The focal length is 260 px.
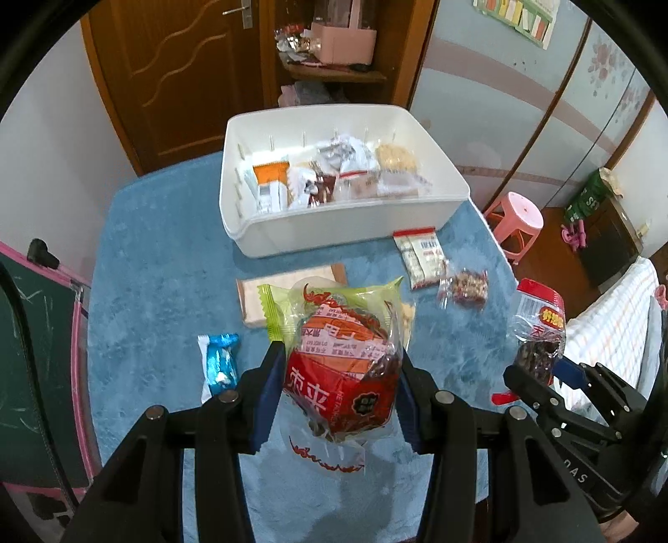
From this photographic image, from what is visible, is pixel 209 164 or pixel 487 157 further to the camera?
pixel 487 157

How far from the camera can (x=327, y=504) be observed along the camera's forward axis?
198 millimetres

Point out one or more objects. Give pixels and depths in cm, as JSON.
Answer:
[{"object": "white bin", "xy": [334, 234], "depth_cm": 30.9}, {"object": "red-topped sachet", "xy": [420, 257], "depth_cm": 32.1}, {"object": "blue cloth", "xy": [159, 259], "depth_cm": 30.8}, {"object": "red pastry packet", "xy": [342, 368], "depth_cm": 8.4}]

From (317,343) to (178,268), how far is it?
0.30 metres

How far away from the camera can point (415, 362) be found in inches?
10.83

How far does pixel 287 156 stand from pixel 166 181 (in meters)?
0.23

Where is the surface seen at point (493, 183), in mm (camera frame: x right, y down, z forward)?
(859, -526, 1093)

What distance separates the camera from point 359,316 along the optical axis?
98mm

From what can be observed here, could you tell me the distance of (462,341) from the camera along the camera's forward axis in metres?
0.29

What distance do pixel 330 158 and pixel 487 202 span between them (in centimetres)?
128.8

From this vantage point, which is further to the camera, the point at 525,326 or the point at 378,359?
the point at 525,326

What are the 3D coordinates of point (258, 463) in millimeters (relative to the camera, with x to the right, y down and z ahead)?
(-77, 191, 214)

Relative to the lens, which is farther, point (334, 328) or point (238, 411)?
point (334, 328)

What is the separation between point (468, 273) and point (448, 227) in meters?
0.10

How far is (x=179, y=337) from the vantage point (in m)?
0.27

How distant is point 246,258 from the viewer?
1.046ft

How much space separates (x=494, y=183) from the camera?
1083 millimetres

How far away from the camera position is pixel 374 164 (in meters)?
0.37
